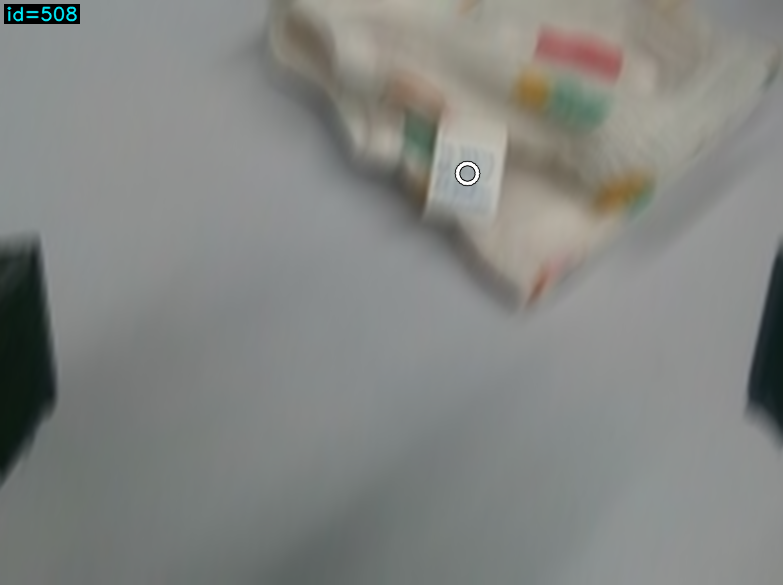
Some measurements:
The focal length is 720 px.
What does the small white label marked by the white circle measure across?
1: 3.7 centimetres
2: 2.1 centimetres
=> 2
